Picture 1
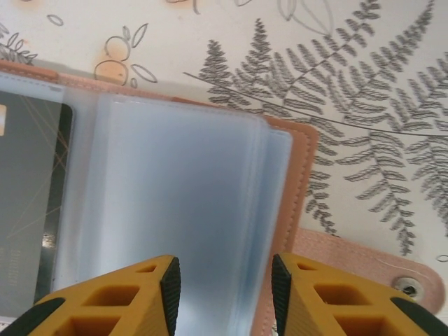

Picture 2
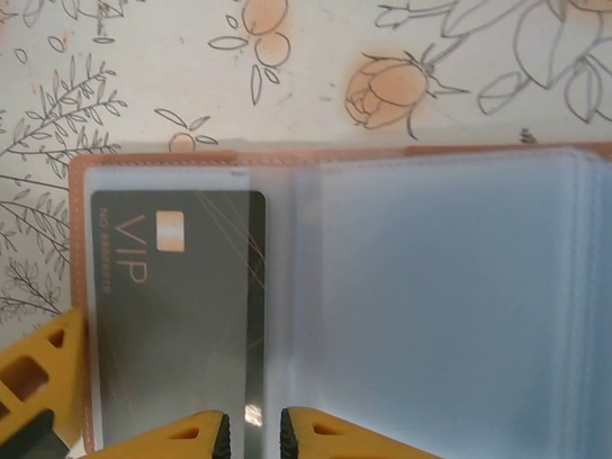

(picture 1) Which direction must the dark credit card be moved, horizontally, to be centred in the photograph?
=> right
